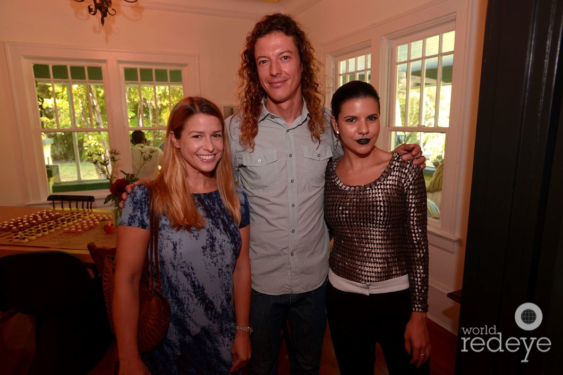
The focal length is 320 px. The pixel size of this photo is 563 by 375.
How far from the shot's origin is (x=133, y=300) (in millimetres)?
1153

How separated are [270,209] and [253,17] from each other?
451cm

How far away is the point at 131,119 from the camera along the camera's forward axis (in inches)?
186

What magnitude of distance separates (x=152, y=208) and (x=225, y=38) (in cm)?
445

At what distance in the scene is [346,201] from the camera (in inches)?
50.8

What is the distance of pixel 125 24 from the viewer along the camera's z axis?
4312mm

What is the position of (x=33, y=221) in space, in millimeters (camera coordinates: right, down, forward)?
(-2237, 307, 2932)

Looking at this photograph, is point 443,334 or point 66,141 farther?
point 66,141

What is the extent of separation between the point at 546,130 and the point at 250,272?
113 cm

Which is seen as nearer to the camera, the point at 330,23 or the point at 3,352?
the point at 3,352

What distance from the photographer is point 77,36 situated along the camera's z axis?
4.14m

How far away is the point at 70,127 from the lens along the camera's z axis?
4.49 meters

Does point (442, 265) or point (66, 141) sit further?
point (66, 141)

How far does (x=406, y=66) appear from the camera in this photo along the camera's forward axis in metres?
3.06

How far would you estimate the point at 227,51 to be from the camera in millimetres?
4949

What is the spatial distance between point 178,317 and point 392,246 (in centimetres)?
86

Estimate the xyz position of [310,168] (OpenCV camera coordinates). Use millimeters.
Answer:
(128, -82, 1432)

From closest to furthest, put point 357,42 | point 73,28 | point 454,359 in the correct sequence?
point 454,359 → point 357,42 → point 73,28

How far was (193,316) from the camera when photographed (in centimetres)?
123

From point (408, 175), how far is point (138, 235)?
3.28 ft

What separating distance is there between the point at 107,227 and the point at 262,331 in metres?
1.90

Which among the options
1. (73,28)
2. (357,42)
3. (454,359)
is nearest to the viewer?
(454,359)

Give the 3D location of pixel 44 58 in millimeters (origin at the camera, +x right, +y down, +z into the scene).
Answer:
(-2995, -1637, 4102)
